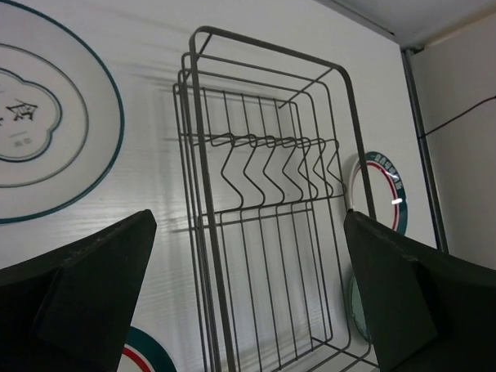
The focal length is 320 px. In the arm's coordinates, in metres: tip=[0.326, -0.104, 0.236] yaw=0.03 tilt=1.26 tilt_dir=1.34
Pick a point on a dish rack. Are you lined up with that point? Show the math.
Dish rack: pixel (260, 135)
Going straight down, the gripper lands at: (114, 247)
Gap right in the image ≈ 0.180 m
Gap up in the image ≈ 0.168 m
Image right, in the arm's axes = (cos(yaw), sin(yaw)) = (cos(0.03), sin(0.03)) = (1.000, 0.030)
Image up, in the arm's axes = (-sin(yaw), cos(yaw)) = (-0.030, 1.000)
Move = gap right · image right + gap up · image up = 0.180 · (1.000, 0.030) + 0.168 · (-0.030, 1.000) = (0.175, 0.173) m
Goal = tip + move = (0.326, -0.104) + (0.175, 0.173) = (0.501, 0.069) m
Distance to move = √(0.175² + 0.173²) = 0.246 m
Lined up (within 0.02 m)? 0.246 ≥ 0.02, so no
